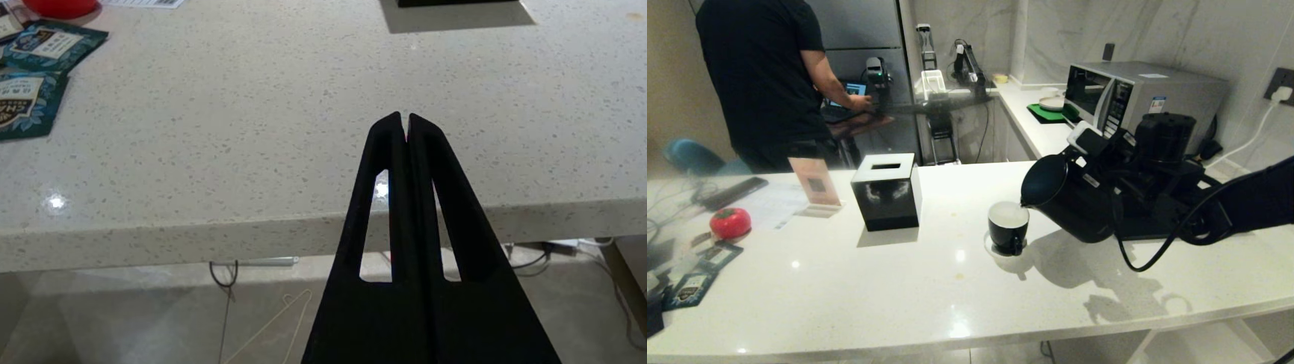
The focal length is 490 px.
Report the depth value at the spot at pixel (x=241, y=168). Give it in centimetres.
33.9

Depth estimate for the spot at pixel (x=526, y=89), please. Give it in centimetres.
38.3

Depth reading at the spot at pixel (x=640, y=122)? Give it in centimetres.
34.6

